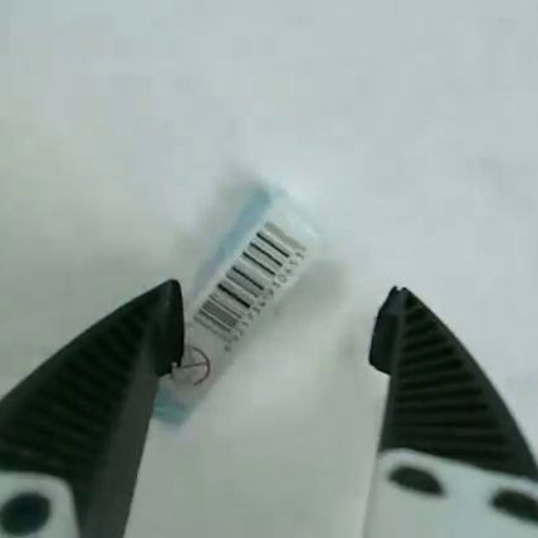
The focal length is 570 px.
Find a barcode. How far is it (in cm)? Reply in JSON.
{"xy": [245, 285], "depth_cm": 15.2}
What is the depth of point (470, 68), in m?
0.135
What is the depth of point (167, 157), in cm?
14.1
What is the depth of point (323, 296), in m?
0.155
